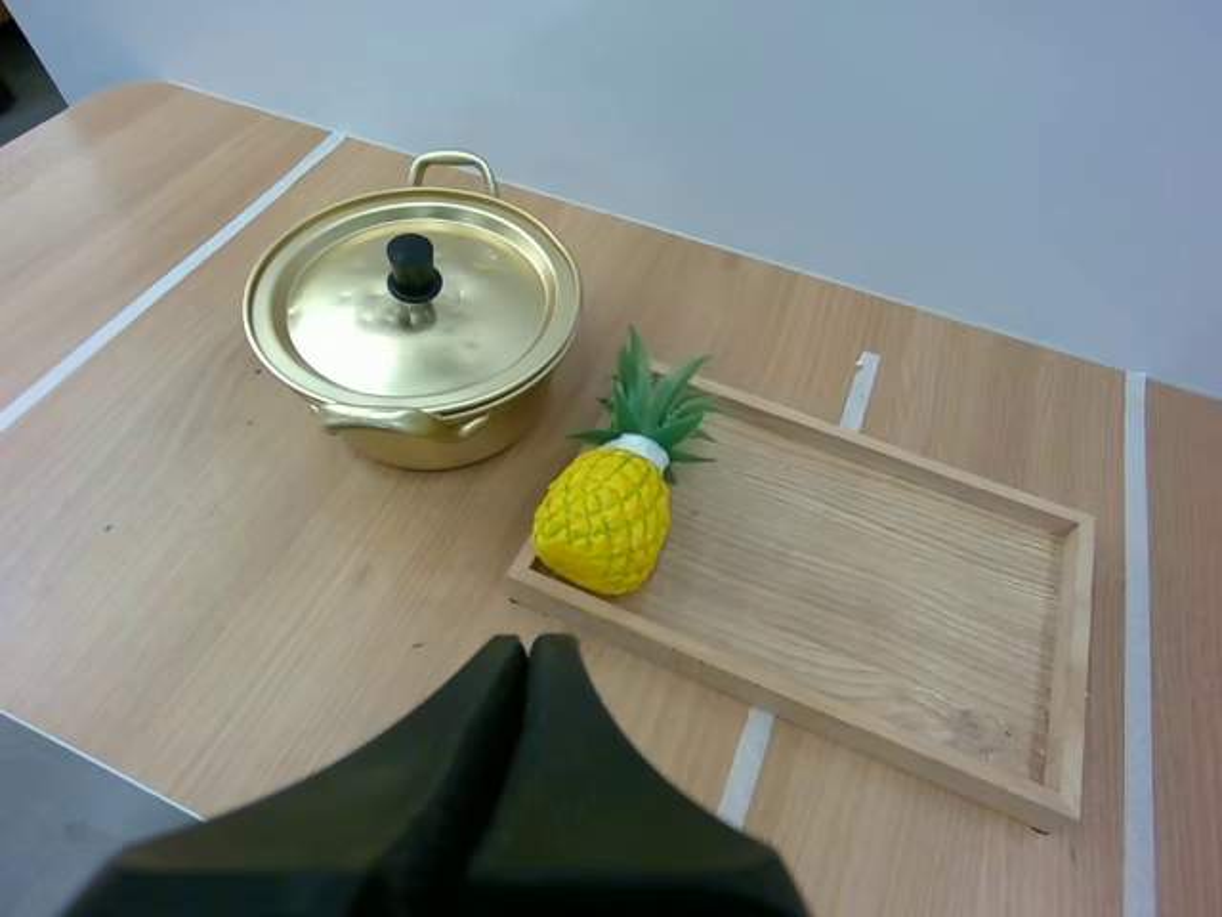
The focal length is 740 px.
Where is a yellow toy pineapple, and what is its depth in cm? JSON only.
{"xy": [604, 514], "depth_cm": 32.1}
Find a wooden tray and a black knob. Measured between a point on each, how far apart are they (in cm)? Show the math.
Wooden tray: at (867, 591), depth ≈ 36.9 cm
Black knob: at (413, 281), depth ≈ 37.0 cm
Offset in the image plane ≈ 27.5 cm
Depth offset = 37.0 − 36.9 = 0.1 cm
Distance = √(offset in the image plane² + depth offset²) = √(27.5² + 0.1²) = 27.5 cm
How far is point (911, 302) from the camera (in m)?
0.509
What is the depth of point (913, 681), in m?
0.343
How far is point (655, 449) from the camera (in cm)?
35.7
